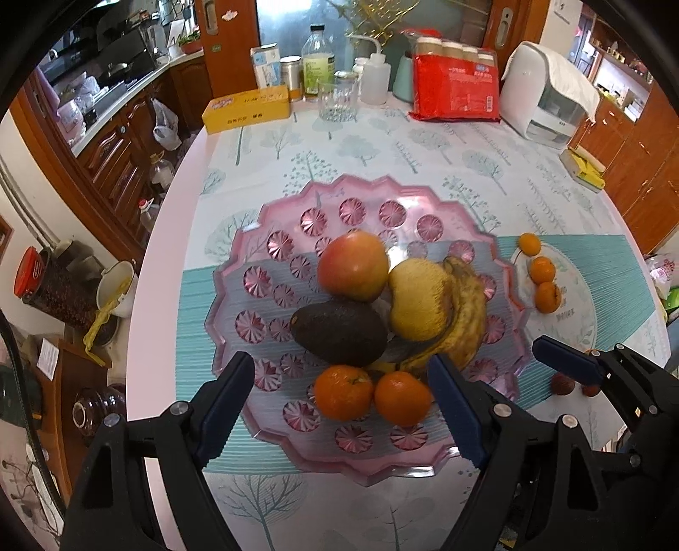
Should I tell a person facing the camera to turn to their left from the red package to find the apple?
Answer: No
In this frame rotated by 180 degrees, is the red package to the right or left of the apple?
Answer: Left
